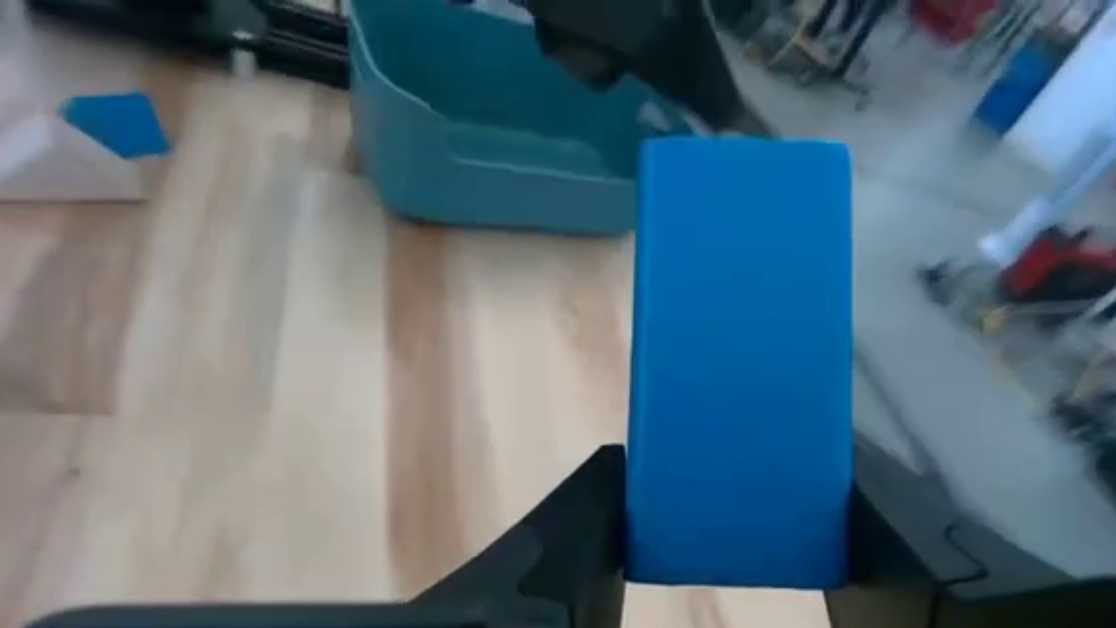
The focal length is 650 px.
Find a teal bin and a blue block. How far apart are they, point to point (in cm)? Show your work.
Teal bin: at (501, 148), depth ≈ 47.4 cm
Blue block: at (739, 440), depth ≈ 8.4 cm
Gap in the image plane ≈ 20.4 cm
Depth gap = 47.4 − 8.4 = 39.0 cm
Total distance = √(gap in the image plane² + depth gap²) = √(20.4² + 39.0²) = 44.0 cm
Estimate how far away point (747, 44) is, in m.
4.15
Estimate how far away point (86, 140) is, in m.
0.28
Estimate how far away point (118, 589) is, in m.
0.19
